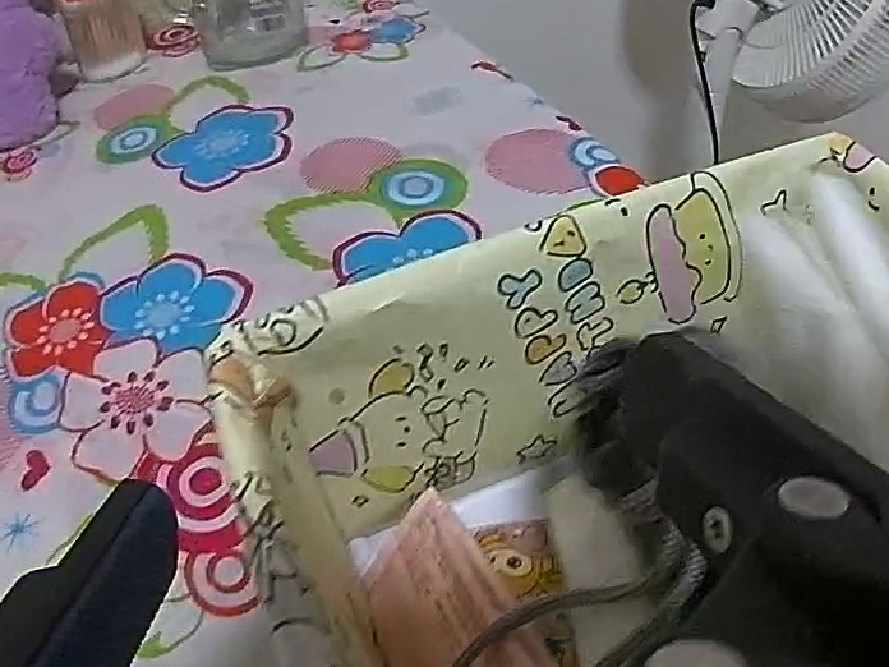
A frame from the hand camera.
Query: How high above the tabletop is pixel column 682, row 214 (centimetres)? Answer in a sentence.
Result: Measured up from the tabletop, pixel column 682, row 214 is at 9.1 cm.
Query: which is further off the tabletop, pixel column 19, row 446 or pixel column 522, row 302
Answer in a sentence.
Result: The one that's higher is pixel column 522, row 302.
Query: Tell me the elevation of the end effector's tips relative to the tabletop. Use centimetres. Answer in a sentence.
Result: To bring its tips level with the tabletop, the hand must descend 10.6 cm.
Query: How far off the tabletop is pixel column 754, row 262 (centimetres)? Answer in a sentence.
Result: Pixel column 754, row 262 is 7.1 cm above the tabletop.
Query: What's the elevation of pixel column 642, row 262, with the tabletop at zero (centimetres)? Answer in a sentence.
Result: Pixel column 642, row 262 is 8.1 cm above the tabletop.
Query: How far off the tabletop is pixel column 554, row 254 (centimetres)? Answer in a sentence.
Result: Measured up from the tabletop, pixel column 554, row 254 is at 9.3 cm.
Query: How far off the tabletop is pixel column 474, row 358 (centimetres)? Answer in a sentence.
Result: Relative to the tabletop, the height of pixel column 474, row 358 is 7.2 cm.
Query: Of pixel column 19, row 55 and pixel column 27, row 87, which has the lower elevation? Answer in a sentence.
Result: Of pixel column 19, row 55 and pixel column 27, row 87, pixel column 27, row 87 is lower.
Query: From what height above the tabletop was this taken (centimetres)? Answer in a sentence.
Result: The camera is 21.6 cm above the tabletop.
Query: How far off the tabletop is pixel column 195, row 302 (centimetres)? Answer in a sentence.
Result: Pixel column 195, row 302 is 0.0 cm above the tabletop.
